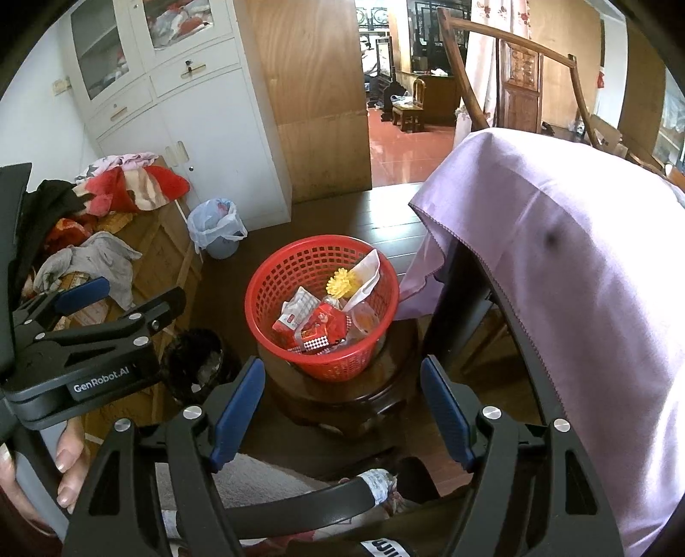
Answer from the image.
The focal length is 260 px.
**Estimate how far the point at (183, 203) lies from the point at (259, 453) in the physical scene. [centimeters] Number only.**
114.3

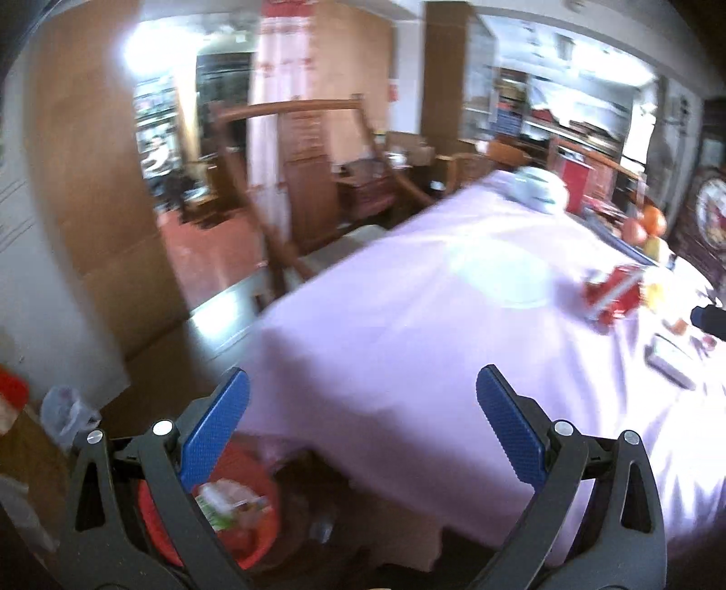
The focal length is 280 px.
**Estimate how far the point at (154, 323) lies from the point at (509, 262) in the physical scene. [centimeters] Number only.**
169.0

